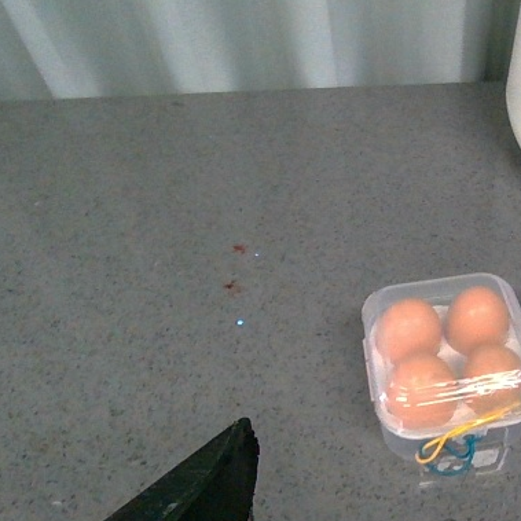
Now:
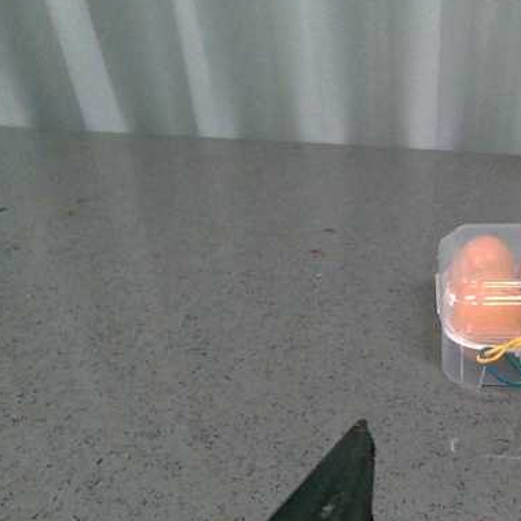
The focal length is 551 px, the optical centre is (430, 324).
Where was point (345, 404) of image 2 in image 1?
[298, 505]
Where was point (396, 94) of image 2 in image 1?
[282, 28]
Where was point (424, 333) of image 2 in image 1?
[359, 391]
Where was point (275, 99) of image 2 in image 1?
[138, 46]
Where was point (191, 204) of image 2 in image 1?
[75, 224]
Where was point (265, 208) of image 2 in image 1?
[162, 219]
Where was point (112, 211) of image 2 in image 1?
out of view
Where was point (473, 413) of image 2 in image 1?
[419, 492]
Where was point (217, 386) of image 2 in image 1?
hidden
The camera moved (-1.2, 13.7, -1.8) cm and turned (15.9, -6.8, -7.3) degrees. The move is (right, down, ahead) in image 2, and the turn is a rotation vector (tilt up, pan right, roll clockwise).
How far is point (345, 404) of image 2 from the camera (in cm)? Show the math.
Same point in image 1: (298, 505)
Lens distortion: small
With the camera's turn undone = (298, 505) rotated by (-15.9, 6.8, 7.3) degrees = (318, 671)
Shift in y = 671 − 404 = 267 px
Pixels from centre = 671 − 324 = 347 px
Depth = (focal length × move down − pixels from centre × move ahead) ÷ shift = (551 × 13.7 − 347 × (-1.8)) ÷ 267 = (7548.7 − (-624.6)) ÷ 267 = 8173.3 ÷ 267 = 30.6 cm
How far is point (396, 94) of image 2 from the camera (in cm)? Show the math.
Same point in image 1: (282, 28)
Lens distortion: small
With the camera's turn undone = (282, 28) rotated by (-15.9, 6.8, 7.3) degrees = (386, 197)
Shift in y = 197 − 94 = 103 px
Pixels from centre = 197 − 324 = -127 px
Depth = (focal length × move down − pixels from centre × move ahead) ÷ shift = (551 × 13.7 − (-127) × (-1.8)) ÷ 103 = (7548.7 − 228.6) ÷ 103 = 7320.1 ÷ 103 = 71.1 cm
